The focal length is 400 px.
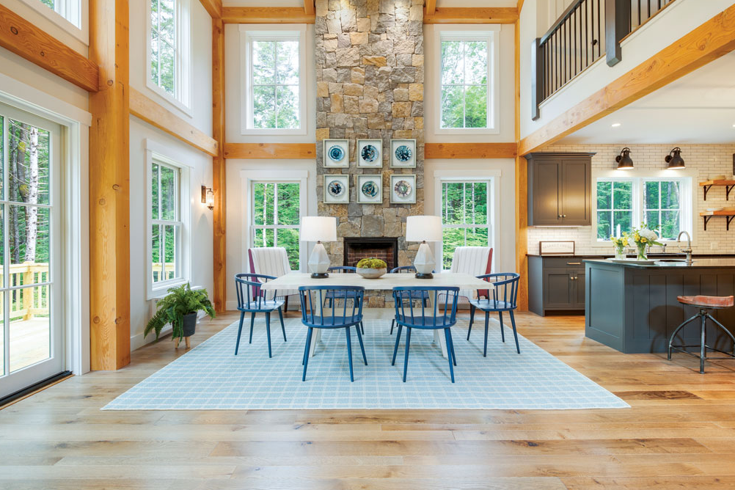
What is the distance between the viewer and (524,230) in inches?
241

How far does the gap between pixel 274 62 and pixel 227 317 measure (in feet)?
13.2

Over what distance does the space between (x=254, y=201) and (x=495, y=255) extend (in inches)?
153

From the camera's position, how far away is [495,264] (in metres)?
6.24

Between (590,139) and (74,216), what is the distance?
20.1ft

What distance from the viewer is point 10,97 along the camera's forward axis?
2585mm

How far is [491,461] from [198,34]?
6057 millimetres

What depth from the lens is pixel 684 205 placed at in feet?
20.5

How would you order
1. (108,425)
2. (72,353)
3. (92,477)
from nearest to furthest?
(92,477)
(108,425)
(72,353)

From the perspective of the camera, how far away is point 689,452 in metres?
2.05

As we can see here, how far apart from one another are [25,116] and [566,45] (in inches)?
218

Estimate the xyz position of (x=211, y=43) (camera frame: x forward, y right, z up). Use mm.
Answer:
(6029, -2344, 3028)

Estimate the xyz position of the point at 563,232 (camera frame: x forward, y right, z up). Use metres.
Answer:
(6.17, 3.03, 0.20)

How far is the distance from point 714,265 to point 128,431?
4923mm

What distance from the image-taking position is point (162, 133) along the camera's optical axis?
4599 mm

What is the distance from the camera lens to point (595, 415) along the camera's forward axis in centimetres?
249

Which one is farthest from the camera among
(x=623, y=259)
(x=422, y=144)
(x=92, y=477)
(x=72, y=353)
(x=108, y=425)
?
(x=422, y=144)

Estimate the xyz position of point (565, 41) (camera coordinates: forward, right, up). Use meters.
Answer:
(4.74, 2.36, 2.42)

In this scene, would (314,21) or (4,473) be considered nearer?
(4,473)

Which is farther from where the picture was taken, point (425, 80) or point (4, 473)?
point (425, 80)

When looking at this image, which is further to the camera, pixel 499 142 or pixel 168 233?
pixel 499 142

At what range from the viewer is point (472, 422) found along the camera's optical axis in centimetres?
239

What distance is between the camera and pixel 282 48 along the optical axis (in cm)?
633
